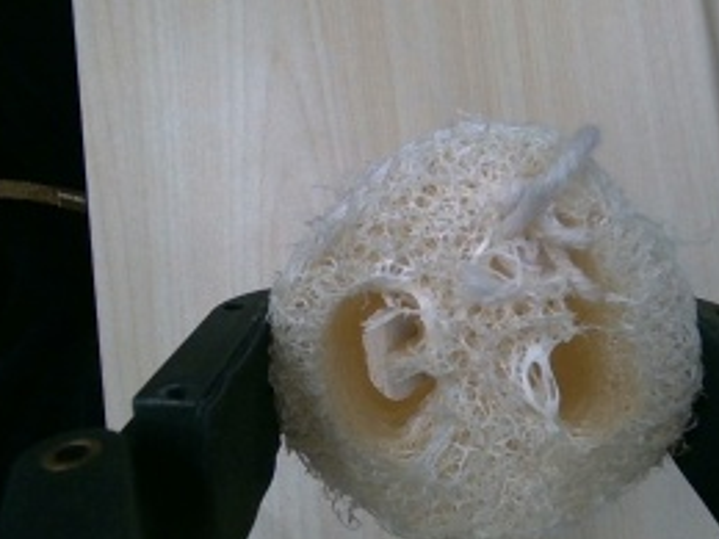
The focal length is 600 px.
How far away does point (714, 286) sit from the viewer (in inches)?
6.97

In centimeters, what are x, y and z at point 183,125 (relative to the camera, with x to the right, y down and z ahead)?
(-5.9, -4.8, 20.9)

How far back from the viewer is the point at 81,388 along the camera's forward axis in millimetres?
301

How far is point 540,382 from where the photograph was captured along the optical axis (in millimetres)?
69

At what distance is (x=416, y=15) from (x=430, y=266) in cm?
15.6

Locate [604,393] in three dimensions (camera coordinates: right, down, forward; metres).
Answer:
(0.030, 0.015, 0.071)

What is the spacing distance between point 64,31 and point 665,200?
312mm

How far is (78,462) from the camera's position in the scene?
0.210 ft

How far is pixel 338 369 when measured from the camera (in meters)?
0.076

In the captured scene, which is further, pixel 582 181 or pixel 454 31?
pixel 454 31

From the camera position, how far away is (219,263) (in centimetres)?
20.2

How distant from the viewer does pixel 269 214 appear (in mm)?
201

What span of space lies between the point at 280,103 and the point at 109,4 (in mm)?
72

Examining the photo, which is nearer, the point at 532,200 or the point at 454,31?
the point at 532,200

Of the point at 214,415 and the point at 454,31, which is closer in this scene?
the point at 214,415

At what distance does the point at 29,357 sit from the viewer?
30.1 cm

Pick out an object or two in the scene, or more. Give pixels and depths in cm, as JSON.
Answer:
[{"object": "loofah sponge", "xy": [488, 333], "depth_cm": 6.9}]
